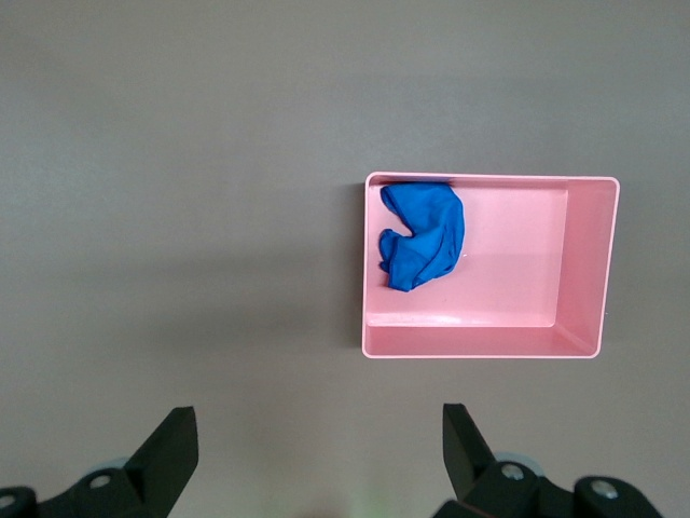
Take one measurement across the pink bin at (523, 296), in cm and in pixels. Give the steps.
Actual size ≈ 33.0 cm
Opposite edges: (365, 264), (608, 270)
Apparent size = √((608 - 365)² + (270 - 264)²) = 243 px
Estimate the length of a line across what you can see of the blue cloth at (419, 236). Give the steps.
Actual size ≈ 11.7 cm
Opposite edges: (381, 236), (463, 236)
Apparent size = 463 - 381 = 82 px
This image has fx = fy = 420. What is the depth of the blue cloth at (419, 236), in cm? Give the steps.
Distance from the camera = focal length · actual size / apparent size = 420 · 11.7 / 82 = 59.9 cm
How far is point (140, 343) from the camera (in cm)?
64.9
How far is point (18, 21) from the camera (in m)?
0.566
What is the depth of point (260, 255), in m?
0.628
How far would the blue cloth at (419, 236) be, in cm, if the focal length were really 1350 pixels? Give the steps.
Distance from the camera = focal length · actual size / apparent size = 1350 · 11.7 / 82 = 192.6 cm
